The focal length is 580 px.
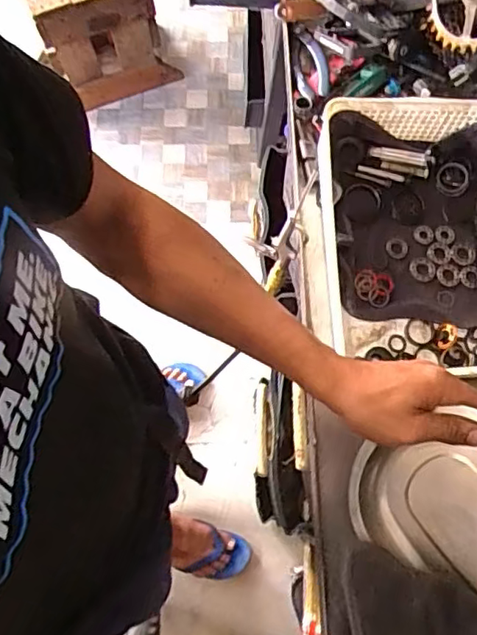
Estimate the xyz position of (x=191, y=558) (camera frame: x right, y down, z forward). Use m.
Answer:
(-0.098, 0.511, 1.306)

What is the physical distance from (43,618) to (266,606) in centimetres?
93.5

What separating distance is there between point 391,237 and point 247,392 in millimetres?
839

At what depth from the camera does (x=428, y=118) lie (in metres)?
0.675

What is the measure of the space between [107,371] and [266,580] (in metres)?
1.024

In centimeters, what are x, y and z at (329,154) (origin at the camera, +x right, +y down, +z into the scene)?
(10.7, -19.2, 66.2)

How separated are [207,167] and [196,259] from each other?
50.35 inches

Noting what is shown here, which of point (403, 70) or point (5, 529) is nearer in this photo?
point (5, 529)

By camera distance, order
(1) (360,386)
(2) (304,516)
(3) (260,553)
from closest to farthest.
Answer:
(1) (360,386) → (2) (304,516) → (3) (260,553)

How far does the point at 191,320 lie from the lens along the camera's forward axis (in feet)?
1.622

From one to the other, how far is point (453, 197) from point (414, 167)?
6.0 cm

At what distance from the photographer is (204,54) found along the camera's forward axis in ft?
5.758

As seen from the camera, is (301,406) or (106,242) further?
(301,406)

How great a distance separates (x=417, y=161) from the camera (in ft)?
2.302

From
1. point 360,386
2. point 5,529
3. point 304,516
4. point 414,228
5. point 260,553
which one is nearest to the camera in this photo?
point 5,529

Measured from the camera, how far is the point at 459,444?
0.459 metres

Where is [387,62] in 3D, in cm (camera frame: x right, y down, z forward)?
(19.9, -34.3, 73.5)

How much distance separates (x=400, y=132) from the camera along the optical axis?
69.6 centimetres

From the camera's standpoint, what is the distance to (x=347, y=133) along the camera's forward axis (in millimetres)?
683

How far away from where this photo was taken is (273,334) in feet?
1.532

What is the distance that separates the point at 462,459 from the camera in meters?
0.476

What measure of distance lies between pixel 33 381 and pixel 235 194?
141.6 cm

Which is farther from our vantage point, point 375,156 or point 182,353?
point 182,353
